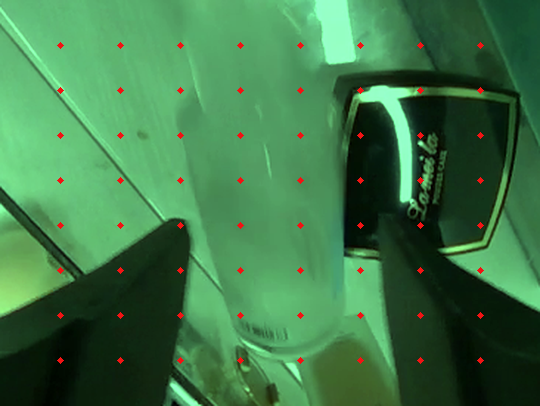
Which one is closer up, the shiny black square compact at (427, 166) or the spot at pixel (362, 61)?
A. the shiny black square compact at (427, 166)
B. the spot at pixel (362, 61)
A. the shiny black square compact at (427, 166)
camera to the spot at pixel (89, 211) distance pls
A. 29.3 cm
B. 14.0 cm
A. 29.3 cm
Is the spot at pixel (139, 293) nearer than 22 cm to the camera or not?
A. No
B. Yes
B. Yes
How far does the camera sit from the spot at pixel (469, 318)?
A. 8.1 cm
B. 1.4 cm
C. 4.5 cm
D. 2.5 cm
A. 8.1 cm
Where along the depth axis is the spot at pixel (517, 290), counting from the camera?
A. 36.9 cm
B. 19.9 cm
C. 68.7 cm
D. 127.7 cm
A. 36.9 cm
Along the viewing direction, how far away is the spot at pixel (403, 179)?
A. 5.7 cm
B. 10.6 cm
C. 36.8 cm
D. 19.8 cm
D. 19.8 cm
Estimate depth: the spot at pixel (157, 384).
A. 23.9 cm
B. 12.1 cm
B. 12.1 cm
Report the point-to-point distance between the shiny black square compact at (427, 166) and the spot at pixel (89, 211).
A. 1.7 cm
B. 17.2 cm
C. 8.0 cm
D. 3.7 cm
B. 17.2 cm
